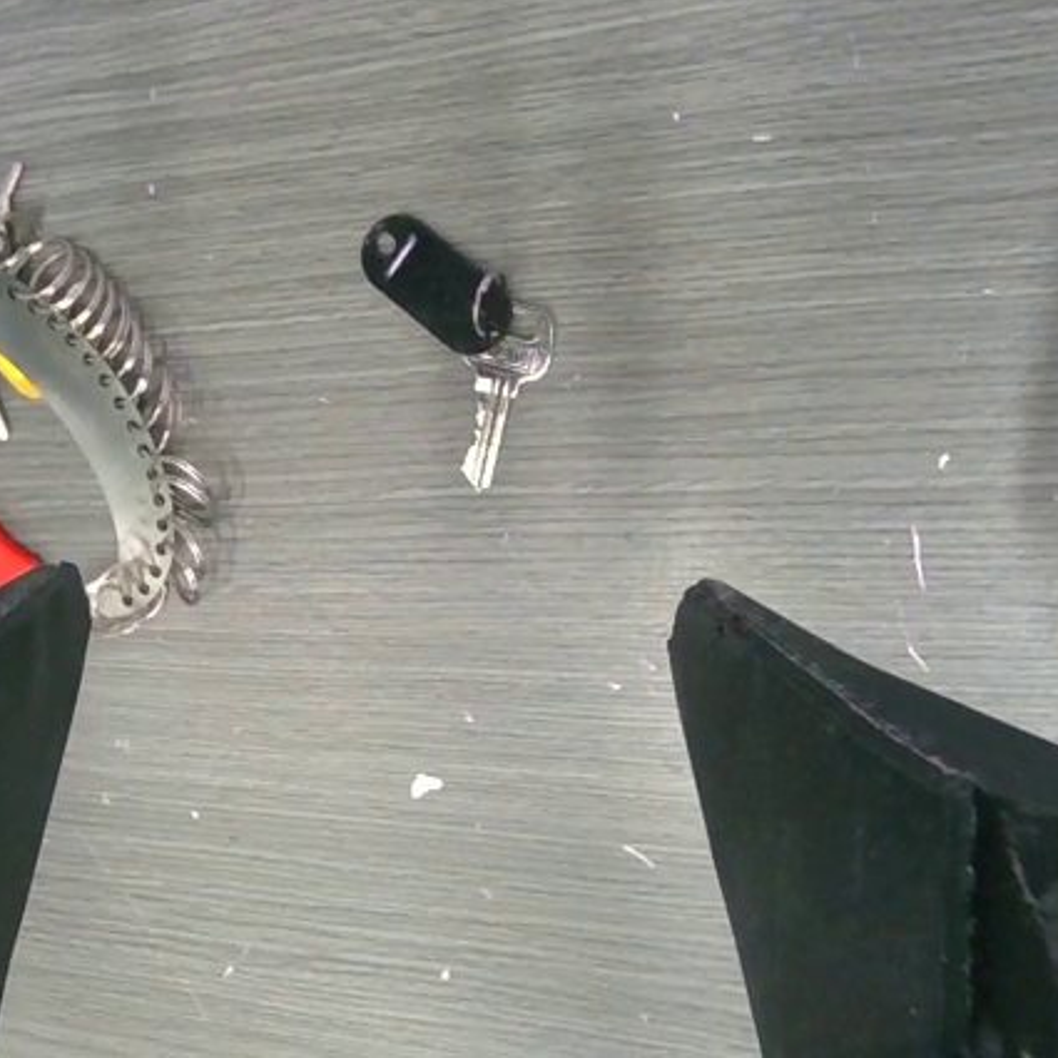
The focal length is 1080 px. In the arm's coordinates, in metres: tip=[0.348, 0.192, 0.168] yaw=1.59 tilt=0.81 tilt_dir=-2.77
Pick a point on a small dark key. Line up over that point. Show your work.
Small dark key: pixel (426, 275)
Going straight down, the gripper lands at: (577, 474)
Offset right in the picture ≈ -0.041 m
Offset up in the picture ≈ 0.054 m
Picture right, in the arm's axes = (cos(yaw), sin(yaw)) = (cos(1.59), sin(1.59)) = (-0.019, 1.000)
Picture up, in the arm's axes = (-sin(yaw), cos(yaw)) = (-1.000, -0.019)
Move = offset right × picture right + offset up × picture up = -0.041 × (-0.019, 1.000) + 0.054 × (-1.000, -0.019) = (-0.053, -0.042) m
Goal = tip + move = (0.348, 0.192) + (-0.053, -0.042) = (0.295, 0.150) m
Distance to move = √((-0.053)² + (-0.042)²) = 0.068 m
Lined up to begin with (within 0.02 m)? 0.068 ≥ 0.02, so no
